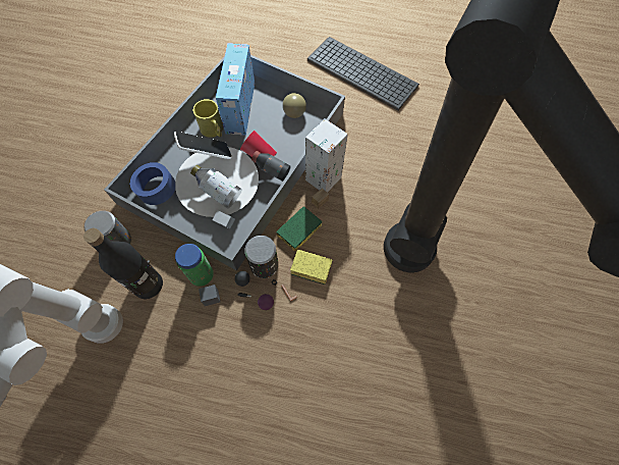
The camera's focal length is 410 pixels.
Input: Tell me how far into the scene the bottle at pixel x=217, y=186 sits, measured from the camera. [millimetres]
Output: roughly 1072 millimeters
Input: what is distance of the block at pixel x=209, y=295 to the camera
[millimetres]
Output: roughly 994 millimeters
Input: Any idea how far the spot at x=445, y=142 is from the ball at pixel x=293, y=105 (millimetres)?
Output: roughly 660 millimeters
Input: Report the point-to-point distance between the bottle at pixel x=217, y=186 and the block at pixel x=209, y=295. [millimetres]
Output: roughly 282 millimeters
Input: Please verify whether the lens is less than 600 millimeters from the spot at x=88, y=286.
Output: no
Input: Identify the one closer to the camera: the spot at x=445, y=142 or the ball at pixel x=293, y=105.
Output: the spot at x=445, y=142
